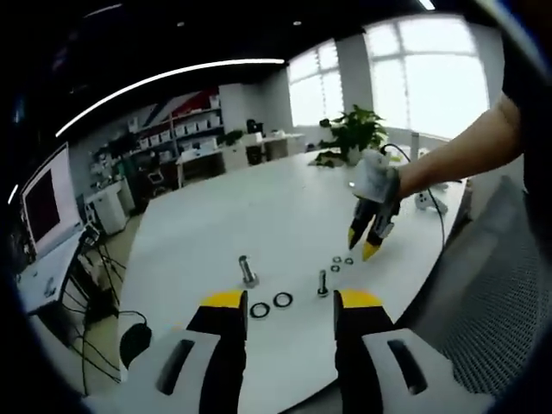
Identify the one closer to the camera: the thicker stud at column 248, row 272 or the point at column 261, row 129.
Between the thicker stud at column 248, row 272 and the point at column 261, row 129, the one that comes first in depth is the thicker stud at column 248, row 272.

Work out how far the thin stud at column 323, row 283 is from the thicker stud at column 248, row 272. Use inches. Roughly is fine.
Between the thin stud at column 323, row 283 and the thicker stud at column 248, row 272, the distance is 5 in.

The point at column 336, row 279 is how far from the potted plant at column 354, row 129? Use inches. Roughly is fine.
The potted plant at column 354, row 129 and the point at column 336, row 279 sit about 33 in from each other.

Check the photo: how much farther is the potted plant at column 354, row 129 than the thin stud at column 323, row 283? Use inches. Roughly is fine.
The range offset of the potted plant at column 354, row 129 beyond the thin stud at column 323, row 283 is 23 in.

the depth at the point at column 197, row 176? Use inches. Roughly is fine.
The point at column 197, row 176 sits 159 in from the camera.

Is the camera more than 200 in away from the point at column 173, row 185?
No.

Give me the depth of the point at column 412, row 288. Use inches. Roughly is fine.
The estimated depth of the point at column 412, row 288 from the camera is 10 in.

